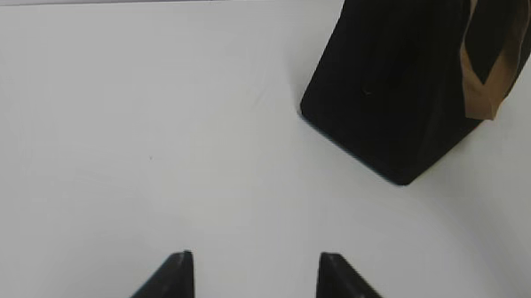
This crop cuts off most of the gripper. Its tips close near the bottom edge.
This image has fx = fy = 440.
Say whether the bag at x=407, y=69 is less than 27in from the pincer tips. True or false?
True.
